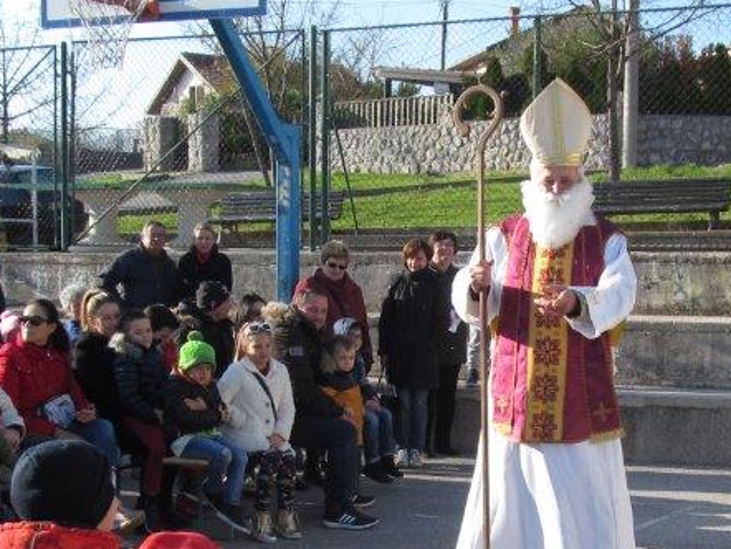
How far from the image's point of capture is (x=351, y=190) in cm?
1521

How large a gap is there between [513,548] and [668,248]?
26.1 feet

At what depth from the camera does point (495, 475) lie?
6.12 meters

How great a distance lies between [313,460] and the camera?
9.43 metres

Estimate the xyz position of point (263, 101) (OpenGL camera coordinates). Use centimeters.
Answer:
(-84, 144, -1210)

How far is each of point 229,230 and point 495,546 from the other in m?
10.6

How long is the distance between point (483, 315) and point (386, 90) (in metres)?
13.4

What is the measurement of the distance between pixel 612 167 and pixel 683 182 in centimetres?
110

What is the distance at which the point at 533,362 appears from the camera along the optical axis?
6.07 metres

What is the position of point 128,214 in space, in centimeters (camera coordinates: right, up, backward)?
(-274, 69, -1683)

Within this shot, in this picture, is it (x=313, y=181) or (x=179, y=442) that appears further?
(x=313, y=181)

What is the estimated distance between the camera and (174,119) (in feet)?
61.0

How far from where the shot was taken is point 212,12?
40.1ft

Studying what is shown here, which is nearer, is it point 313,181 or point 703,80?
point 313,181

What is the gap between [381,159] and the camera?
18.1m

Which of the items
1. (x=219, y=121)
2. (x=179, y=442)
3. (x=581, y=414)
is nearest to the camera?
(x=581, y=414)

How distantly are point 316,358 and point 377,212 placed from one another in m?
6.61

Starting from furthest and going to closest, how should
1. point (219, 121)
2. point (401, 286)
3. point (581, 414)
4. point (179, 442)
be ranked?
point (219, 121)
point (401, 286)
point (179, 442)
point (581, 414)

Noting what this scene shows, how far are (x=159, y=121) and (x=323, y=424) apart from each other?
363 inches

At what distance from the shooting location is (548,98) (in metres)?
5.83

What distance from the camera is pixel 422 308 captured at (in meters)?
10.7

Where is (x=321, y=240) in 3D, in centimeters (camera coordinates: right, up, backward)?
(-42, 32, -1390)

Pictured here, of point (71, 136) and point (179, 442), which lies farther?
point (71, 136)
